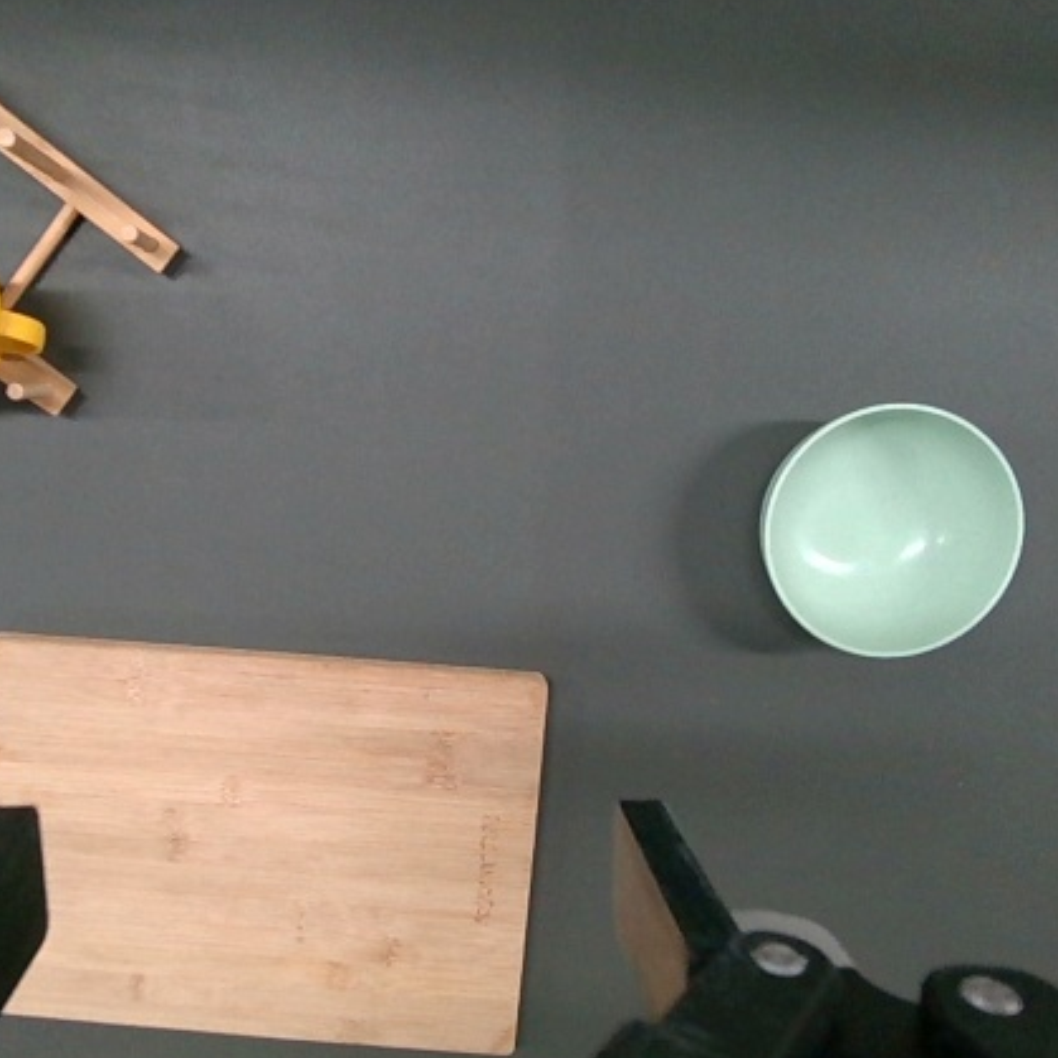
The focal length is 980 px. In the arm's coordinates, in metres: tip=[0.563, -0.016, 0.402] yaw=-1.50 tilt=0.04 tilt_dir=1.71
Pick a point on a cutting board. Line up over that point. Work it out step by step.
Cutting board: pixel (289, 839)
Where the gripper would land: (405, 538)
Gap right in the image ≈ -0.073 m
Gap up in the image ≈ -0.179 m
Image right, in the arm's axes = (cos(yaw), sin(yaw)) = (cos(-1.50), sin(-1.50)) = (0.071, -0.997)
Image up, in the arm's axes = (-sin(yaw), cos(yaw)) = (0.997, 0.071)
Move = gap right × image right + gap up × image up = -0.073 × (0.071, -0.997) + (-0.179) × (0.997, 0.071) = (-0.184, 0.060) m
Target = tip + move = (0.563, -0.016) + (-0.184, 0.060) = (0.379, 0.044) m
Distance to move = √((-0.184)² + 0.060²) = 0.194 m
Lined up before moving (within 0.02 m)? 0.194 ≥ 0.02, so no
